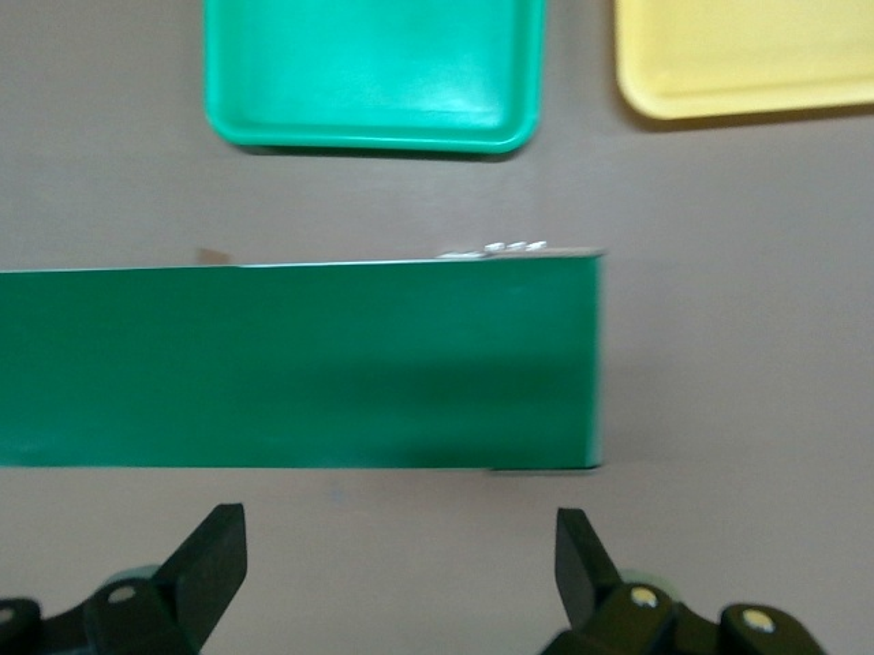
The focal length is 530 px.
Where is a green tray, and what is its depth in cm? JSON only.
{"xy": [439, 362], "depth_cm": 37.0}
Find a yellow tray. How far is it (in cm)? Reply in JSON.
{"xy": [693, 57], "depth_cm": 39.6}
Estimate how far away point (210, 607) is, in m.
0.127
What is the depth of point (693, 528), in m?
0.446
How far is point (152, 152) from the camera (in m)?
0.433
